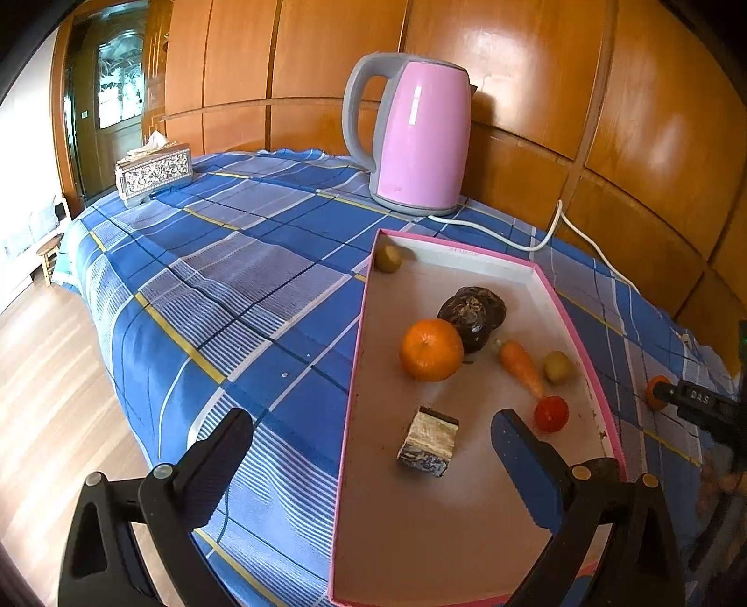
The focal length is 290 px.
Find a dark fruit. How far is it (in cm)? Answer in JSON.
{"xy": [474, 310], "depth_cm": 19.9}
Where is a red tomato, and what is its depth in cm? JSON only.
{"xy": [551, 413], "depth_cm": 15.8}
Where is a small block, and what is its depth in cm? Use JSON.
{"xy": [429, 441], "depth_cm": 13.0}
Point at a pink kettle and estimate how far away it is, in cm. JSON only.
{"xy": [413, 136], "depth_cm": 32.3}
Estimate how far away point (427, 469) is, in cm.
13.0
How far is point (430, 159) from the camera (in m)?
0.34
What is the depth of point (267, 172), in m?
0.51
